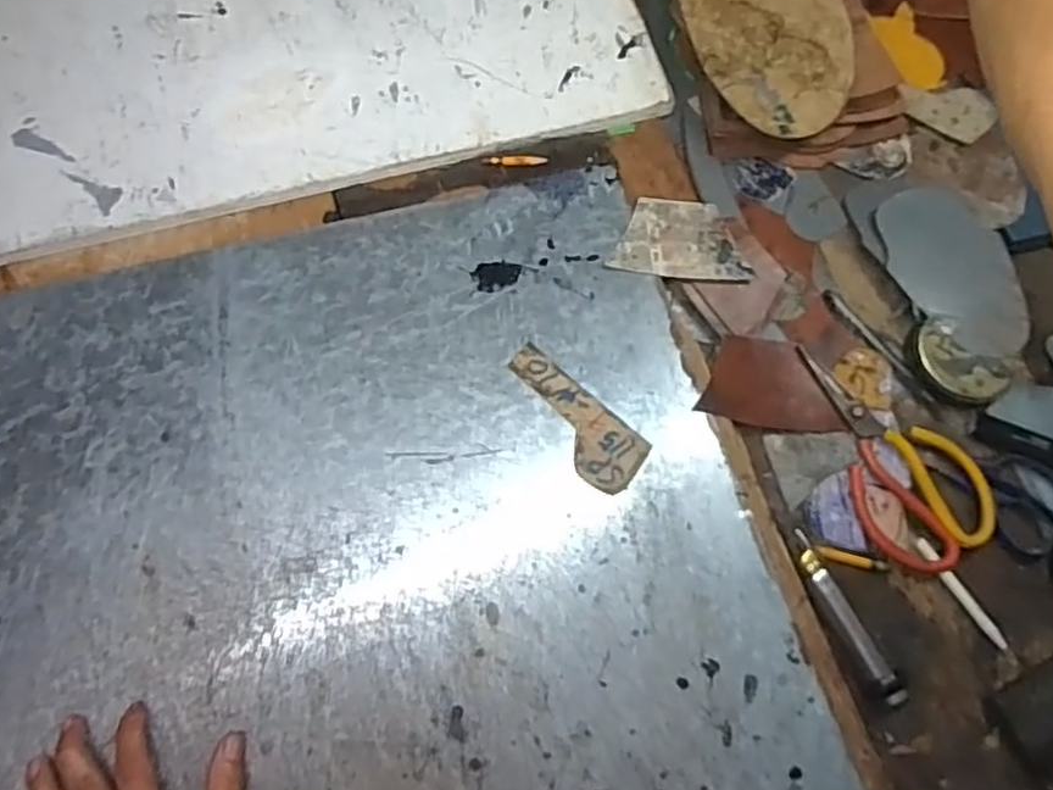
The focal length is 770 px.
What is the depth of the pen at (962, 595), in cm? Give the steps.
Edge pixels: (916, 537), (1009, 654)
True size across the view ≈ 10.9 cm
Apparent size = √((1009 - 916)² + (654 - 537)²) = 149 px
Depth = focal length · true size / apparent size = 770 · 10.9 / 149 = 56.3 cm
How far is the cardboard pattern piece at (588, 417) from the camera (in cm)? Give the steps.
Edge pixels: (508, 364), (637, 473)
True size across the view ≈ 12.9 cm
Apparent size = √((637 - 508)² + (473 - 364)²) = 169 px
Depth = focal length · true size / apparent size = 770 · 12.9 / 169 = 58.8 cm
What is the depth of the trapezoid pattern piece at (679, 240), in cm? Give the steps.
Edge pixels: (607, 259), (753, 270)
True size across the view ≈ 12.3 cm
Apparent size = √((753 - 607)² + (270 - 259)²) = 146 px
Depth = focal length · true size / apparent size = 770 · 12.3 / 146 = 64.9 cm
